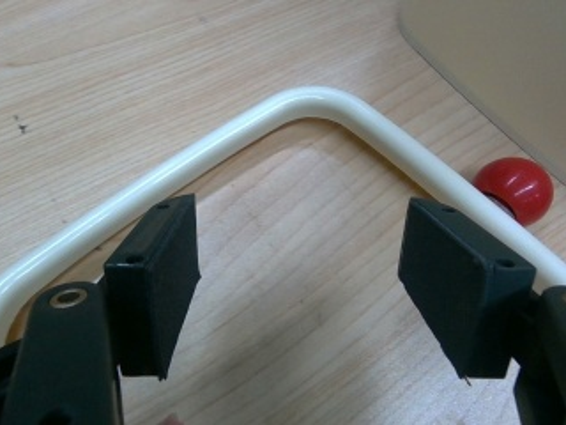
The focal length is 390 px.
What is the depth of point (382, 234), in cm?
14.1
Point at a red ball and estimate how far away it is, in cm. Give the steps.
Pixel: (519, 188)
Edges: (492, 163), (548, 209)
Apparent size = sqrt((548 - 492)^2 + (209 - 163)^2) = 72 px
Actual size ≈ 2.3 cm
Distance from the camera = focal length * actual size / apparent size = 390 * 2.3 / 72 = 12.5 cm
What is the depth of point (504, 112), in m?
0.157
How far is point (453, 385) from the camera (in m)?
0.121
